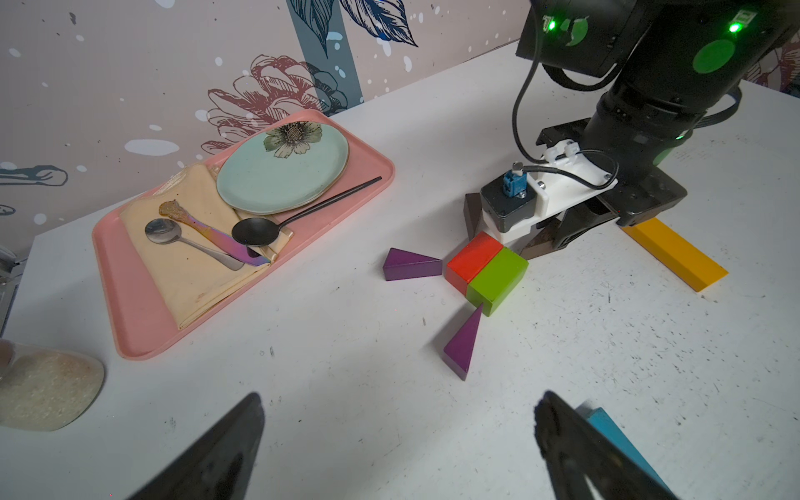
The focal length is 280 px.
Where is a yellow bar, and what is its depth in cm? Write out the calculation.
Location: (662, 242)
Edge pixels: (664, 264), (683, 239)
Apparent size = √((683 - 664)² + (264 - 239)²) = 31 px
Actual size ≈ 3.2 cm
Depth = focal length × actual size / apparent size = 280 × 3.2 / 31 = 28.9 cm
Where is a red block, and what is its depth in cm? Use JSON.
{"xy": [484, 247], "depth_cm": 29.9}
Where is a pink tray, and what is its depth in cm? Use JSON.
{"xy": [146, 330], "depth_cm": 31.0}
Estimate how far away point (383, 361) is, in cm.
27.2
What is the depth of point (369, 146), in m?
0.45
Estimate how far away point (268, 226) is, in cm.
36.4
